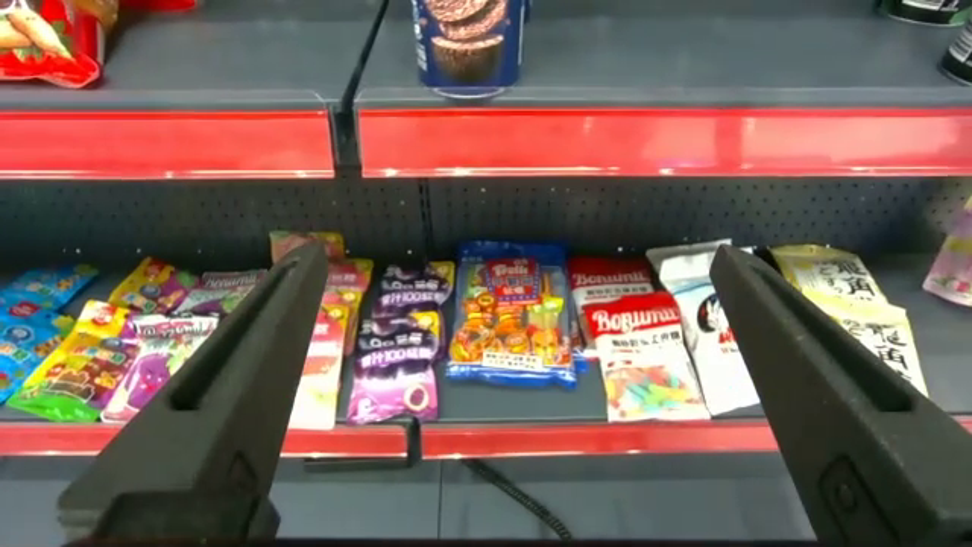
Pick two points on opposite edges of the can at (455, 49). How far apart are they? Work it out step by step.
Real size ≈ 6.2 cm
Opposite edges: (416, 49), (521, 49)
Size in the image = 521 - 416 = 105 px
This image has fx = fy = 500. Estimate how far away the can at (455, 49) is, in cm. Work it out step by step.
Distance = focal length × real size / size in the image = 500 × 6.2 / 105 = 29.5 cm
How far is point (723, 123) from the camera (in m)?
0.30
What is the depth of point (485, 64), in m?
0.29
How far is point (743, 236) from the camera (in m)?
0.79
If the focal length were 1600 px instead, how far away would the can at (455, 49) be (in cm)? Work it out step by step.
Distance = focal length × real size / size in the image = 1600 × 6.2 / 105 = 94.5 cm
